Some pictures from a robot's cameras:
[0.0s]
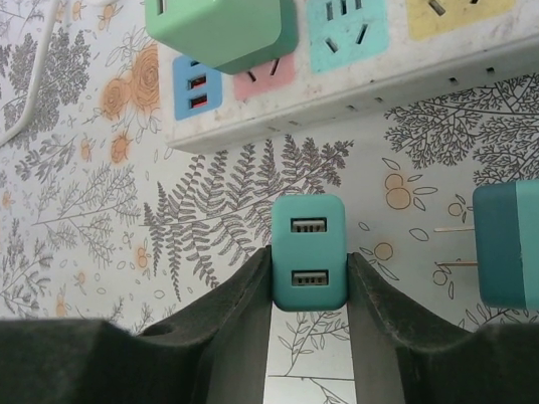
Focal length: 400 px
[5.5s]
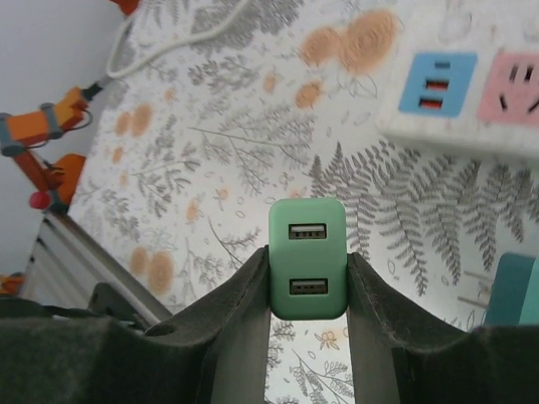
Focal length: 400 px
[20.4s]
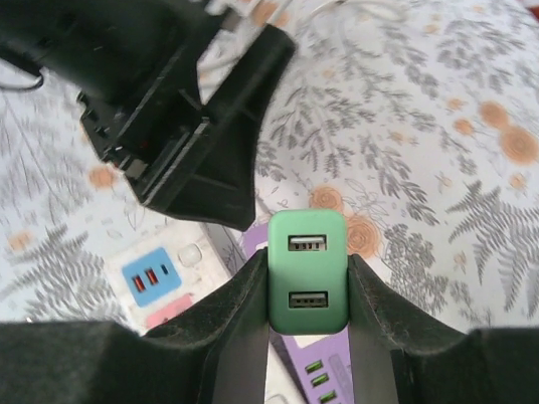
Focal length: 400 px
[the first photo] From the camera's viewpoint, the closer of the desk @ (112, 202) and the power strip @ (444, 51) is the power strip.
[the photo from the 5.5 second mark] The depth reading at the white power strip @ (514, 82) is 18 centimetres.
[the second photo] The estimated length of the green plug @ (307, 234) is 4 centimetres.
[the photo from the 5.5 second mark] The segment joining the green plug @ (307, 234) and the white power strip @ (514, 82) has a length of 12 centimetres.
